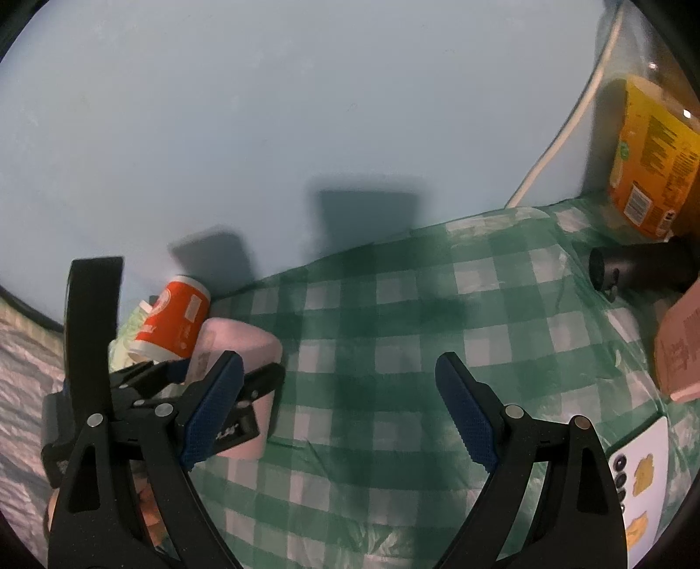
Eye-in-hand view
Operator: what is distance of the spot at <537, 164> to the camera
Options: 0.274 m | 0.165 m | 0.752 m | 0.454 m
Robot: 0.165 m
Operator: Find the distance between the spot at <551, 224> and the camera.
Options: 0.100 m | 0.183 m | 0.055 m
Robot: 0.183 m
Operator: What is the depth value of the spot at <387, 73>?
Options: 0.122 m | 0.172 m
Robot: 0.122 m
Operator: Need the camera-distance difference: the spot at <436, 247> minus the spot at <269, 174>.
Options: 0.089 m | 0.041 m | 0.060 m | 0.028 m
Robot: 0.041 m
